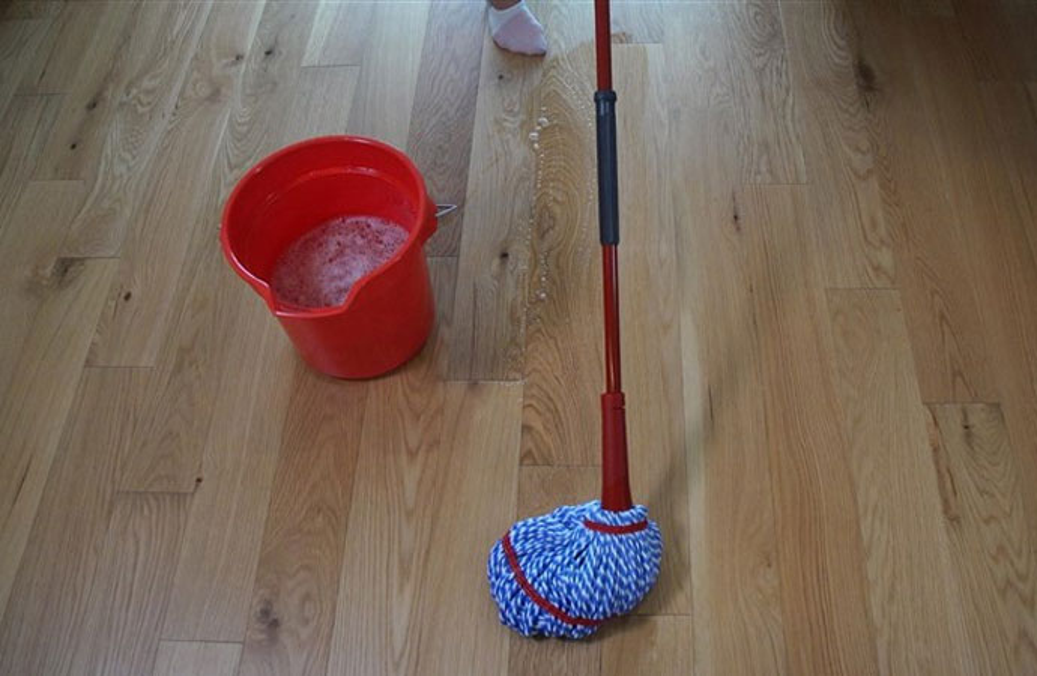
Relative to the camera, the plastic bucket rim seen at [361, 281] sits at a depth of 1.77 m.
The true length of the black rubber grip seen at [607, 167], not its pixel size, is 0.18 m.
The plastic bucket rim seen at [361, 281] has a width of 0.26 m.
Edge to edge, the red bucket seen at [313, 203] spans 0.26 m.
